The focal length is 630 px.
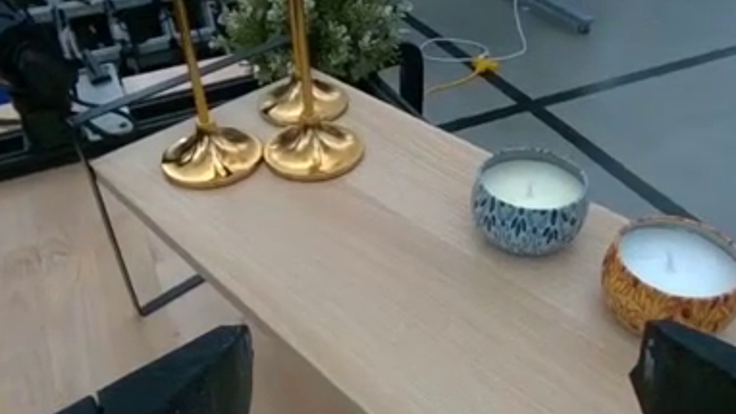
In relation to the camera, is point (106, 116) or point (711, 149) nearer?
point (106, 116)

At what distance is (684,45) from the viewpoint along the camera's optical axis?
288.7 cm

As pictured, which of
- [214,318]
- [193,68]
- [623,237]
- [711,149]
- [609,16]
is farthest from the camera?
[609,16]

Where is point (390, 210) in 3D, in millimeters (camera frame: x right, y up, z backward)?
(13, -3, -375)

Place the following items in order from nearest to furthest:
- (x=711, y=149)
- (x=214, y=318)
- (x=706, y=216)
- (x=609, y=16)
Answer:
1. (x=214, y=318)
2. (x=706, y=216)
3. (x=711, y=149)
4. (x=609, y=16)

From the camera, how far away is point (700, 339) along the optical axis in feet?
0.301

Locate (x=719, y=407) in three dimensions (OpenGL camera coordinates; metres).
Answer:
(0.046, -0.026, -0.080)

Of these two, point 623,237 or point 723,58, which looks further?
point 723,58

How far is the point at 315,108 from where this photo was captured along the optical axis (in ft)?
1.433

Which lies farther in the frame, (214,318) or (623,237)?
(214,318)

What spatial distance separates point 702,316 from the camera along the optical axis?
0.269 metres

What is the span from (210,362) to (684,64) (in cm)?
307.7

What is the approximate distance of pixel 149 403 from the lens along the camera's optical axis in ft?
0.237

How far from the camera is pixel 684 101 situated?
8.148ft

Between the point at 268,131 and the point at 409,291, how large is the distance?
18.3 cm

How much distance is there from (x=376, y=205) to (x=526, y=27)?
2.988 meters

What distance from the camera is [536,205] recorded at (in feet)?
1.051

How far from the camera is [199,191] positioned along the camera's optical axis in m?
0.397

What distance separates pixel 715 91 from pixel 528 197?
261.0 centimetres

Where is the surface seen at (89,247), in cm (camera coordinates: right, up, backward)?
(-25.8, -3.8, -58.5)

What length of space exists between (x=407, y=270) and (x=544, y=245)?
7.2 centimetres

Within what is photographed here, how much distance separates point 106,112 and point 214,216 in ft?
1.314

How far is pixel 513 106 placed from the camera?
2503 millimetres
